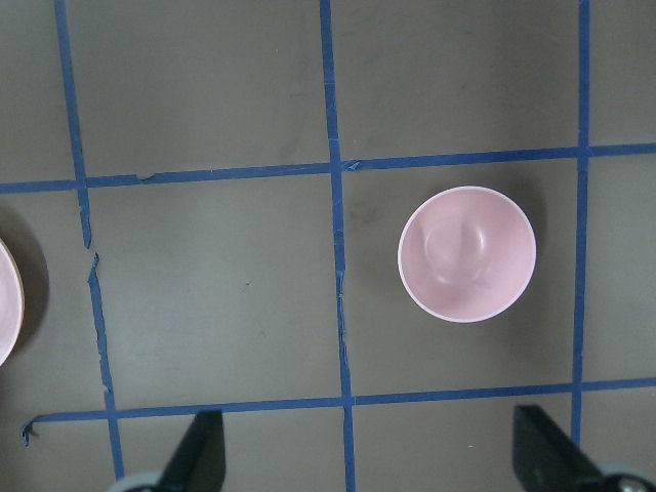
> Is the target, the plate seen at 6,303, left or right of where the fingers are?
Left
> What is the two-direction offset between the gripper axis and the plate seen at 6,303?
Left by 32.7 cm, then down by 2.8 cm
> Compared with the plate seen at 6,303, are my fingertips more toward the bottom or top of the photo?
Bottom
